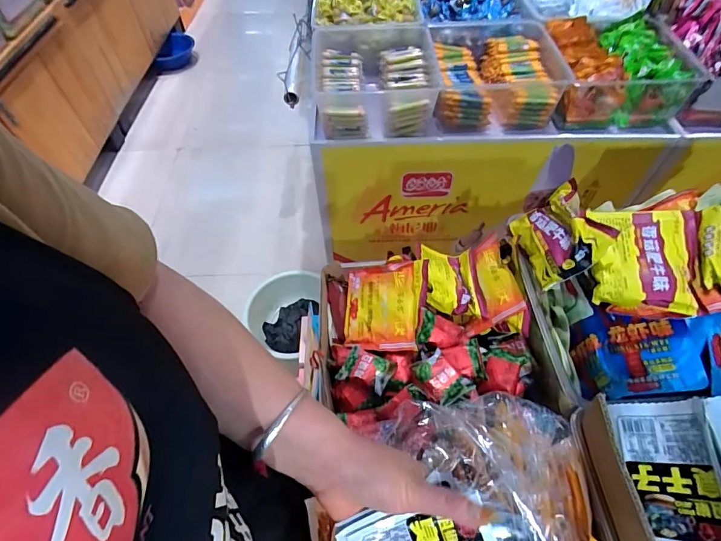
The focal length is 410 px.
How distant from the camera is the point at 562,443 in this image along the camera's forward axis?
450mm

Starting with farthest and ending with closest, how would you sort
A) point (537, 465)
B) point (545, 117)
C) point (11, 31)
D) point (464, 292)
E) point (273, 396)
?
point (11, 31) > point (545, 117) > point (464, 292) > point (537, 465) > point (273, 396)

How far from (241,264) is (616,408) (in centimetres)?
179.8

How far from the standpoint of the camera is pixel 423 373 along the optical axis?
52.5cm

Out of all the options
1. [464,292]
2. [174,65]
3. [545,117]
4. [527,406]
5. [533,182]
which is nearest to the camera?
[527,406]

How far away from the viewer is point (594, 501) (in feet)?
1.352

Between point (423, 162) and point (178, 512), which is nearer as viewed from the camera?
point (178, 512)

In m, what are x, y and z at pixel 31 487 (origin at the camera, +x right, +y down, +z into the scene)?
(-0.110, 0.072, 0.136)

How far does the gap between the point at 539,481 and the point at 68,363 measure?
16.46 inches

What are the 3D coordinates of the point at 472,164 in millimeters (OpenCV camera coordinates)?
(283, -269, 1032)

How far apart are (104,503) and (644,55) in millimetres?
1257

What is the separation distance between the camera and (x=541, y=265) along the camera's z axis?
523mm

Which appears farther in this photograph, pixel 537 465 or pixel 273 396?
pixel 537 465

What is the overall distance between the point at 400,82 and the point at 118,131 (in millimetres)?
1630

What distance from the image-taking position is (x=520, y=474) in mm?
411

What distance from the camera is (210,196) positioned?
1.991m

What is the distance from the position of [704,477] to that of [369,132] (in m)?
0.842

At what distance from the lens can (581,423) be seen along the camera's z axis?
44.1 centimetres

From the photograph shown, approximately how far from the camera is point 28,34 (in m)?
1.447

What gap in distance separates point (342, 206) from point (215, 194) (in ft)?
3.573

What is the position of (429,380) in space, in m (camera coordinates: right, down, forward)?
(0.087, 0.140, 0.518)

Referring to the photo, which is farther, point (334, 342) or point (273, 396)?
point (334, 342)

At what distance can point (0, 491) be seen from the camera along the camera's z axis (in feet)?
0.424
